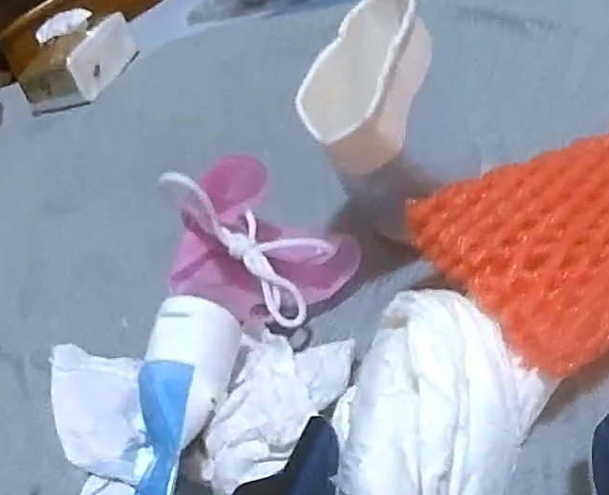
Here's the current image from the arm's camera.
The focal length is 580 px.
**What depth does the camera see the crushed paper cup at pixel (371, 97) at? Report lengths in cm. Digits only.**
15.9

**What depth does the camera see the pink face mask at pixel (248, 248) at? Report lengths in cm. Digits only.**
18.2

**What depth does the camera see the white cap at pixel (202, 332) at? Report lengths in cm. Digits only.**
16.3

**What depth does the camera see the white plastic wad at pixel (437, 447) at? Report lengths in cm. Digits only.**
11.1

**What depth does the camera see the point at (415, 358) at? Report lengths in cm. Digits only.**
12.1

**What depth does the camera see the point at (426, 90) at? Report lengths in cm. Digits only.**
17.7

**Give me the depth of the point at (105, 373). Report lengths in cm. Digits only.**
18.0

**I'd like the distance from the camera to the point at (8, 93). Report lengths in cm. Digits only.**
71.0

